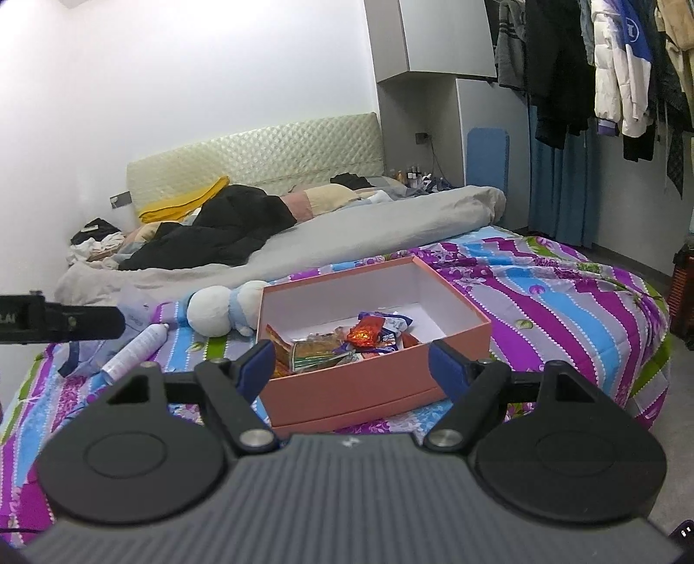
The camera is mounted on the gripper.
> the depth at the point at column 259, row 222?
1162mm.
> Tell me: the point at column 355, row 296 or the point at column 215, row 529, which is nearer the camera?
The point at column 215, row 529.
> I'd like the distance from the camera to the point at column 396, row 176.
2323mm.
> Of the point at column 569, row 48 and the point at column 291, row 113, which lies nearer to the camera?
The point at column 569, row 48.
